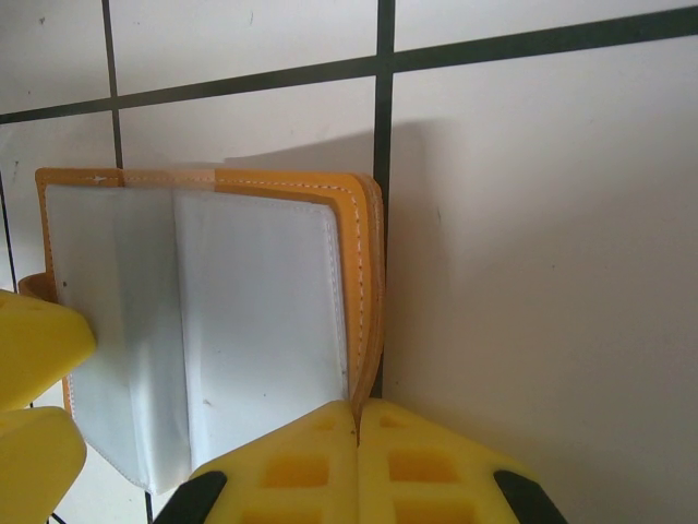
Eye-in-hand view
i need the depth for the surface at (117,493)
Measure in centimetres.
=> It's 18.2 cm away.
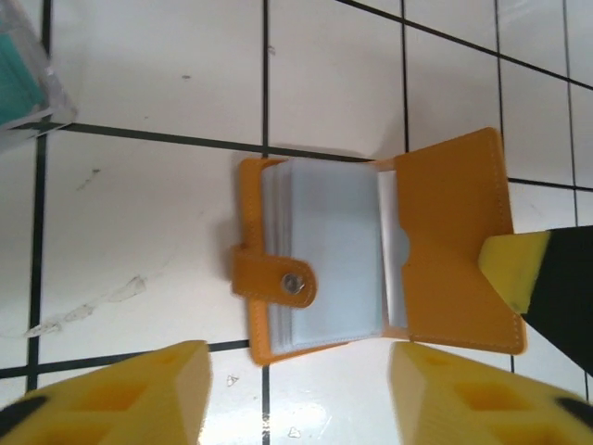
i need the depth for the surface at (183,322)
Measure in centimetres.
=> It's 17.1 cm away.
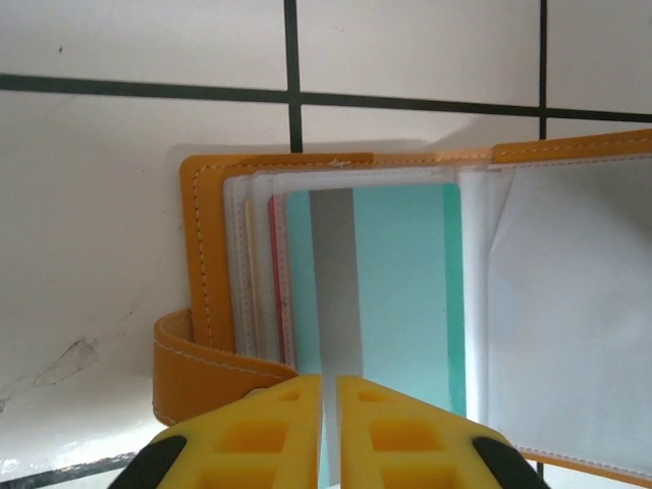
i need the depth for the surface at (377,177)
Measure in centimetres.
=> It's 11.7 cm away.
